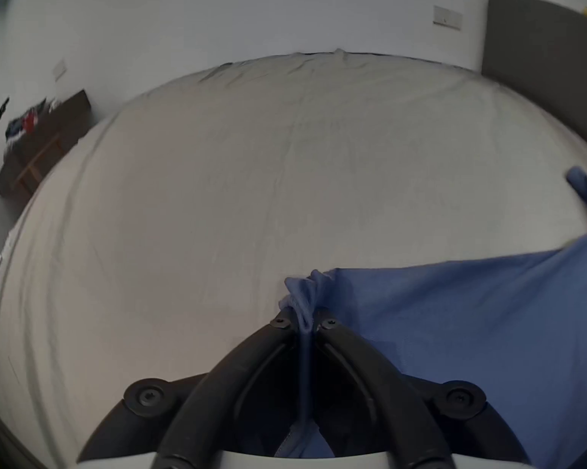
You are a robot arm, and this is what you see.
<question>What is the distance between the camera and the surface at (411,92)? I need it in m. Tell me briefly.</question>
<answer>The surface at (411,92) is at a depth of 0.309m.</answer>
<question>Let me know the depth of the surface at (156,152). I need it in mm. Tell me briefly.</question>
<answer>The surface at (156,152) lies at roughly 266mm from the camera.</answer>
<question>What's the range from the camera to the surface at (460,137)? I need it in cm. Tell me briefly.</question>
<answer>The camera is separated from the surface at (460,137) by 20.2cm.</answer>
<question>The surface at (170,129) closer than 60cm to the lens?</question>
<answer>yes</answer>
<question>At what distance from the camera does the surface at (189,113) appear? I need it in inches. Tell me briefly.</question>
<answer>The z-distance from the camera to the surface at (189,113) is 13.8in.</answer>
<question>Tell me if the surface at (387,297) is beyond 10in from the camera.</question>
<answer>no</answer>
